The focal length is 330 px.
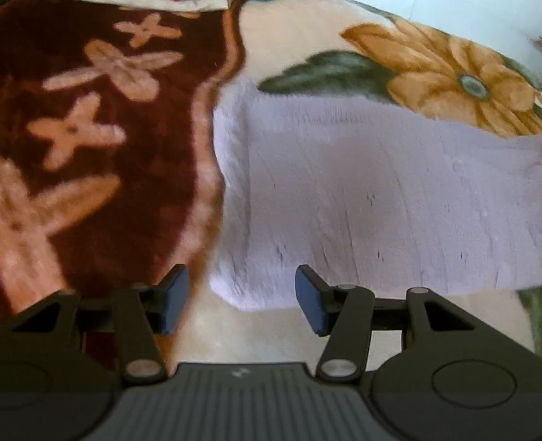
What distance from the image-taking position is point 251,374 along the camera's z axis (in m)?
0.06

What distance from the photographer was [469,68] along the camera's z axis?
20.55 inches

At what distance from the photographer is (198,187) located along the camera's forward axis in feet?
0.83

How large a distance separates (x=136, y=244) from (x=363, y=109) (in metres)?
0.27

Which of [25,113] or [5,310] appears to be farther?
[25,113]

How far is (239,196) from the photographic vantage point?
246mm

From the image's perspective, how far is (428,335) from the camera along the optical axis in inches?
2.81

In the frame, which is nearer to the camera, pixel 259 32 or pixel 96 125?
pixel 96 125

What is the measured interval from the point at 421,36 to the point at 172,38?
0.47 meters

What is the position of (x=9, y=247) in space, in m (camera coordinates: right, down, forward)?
(-0.184, 0.024, 0.183)

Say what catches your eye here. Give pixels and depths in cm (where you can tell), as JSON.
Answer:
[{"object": "lilac knitted garment", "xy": [393, 197]}, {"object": "flowered blanket", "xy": [327, 31], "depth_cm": 48.5}]

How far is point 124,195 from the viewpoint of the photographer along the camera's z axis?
236 mm

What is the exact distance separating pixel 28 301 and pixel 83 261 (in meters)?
0.05

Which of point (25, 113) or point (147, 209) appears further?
point (25, 113)

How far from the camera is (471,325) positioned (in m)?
0.07

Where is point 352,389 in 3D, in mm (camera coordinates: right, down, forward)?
(16, 33, 57)

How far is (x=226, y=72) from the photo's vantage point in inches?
15.21

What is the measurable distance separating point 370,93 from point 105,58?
35.5 centimetres
